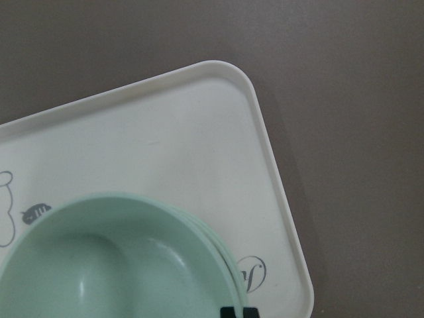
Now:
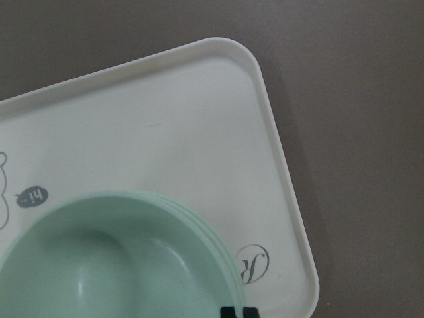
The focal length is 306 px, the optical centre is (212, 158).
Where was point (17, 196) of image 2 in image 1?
[23, 213]
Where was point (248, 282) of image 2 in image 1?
[247, 292]
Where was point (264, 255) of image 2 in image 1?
[261, 266]
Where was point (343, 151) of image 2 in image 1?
[334, 165]
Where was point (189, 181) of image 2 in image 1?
[189, 196]
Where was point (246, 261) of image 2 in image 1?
[244, 272]
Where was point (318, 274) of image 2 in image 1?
[313, 283]
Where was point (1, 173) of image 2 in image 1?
[7, 191]
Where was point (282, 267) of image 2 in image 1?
[279, 277]
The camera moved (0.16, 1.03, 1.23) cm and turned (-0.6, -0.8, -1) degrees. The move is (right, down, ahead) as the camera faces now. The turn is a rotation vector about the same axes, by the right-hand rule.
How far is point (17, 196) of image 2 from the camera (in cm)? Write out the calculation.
Match in image 1: (23, 213)
Lens distortion: small
Corrected for the turn = (23, 213) rotated by (0.6, 0.8, 1) degrees = (28, 206)
Shift in x = 28 - 17 = 11 px
Pixels from centre = 28 - 212 = -184 px
Depth = (focal length * move right - pixels from centre * move ahead) / shift = (306 * 0.16 - (-184) * 1.23) / 11 = (48.96 - (-226.32)) / 11 = 275.28 / 11 = 25.0 cm
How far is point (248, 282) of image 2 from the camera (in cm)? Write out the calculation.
Match in image 1: (247, 292)
Lens distortion: small
Corrected for the turn = (247, 292) rotated by (0.6, 0.8, 1) degrees = (249, 289)
Shift in y = 289 - 282 = 7 px, too small to triangulate
Depth by eye: about 22.9 cm
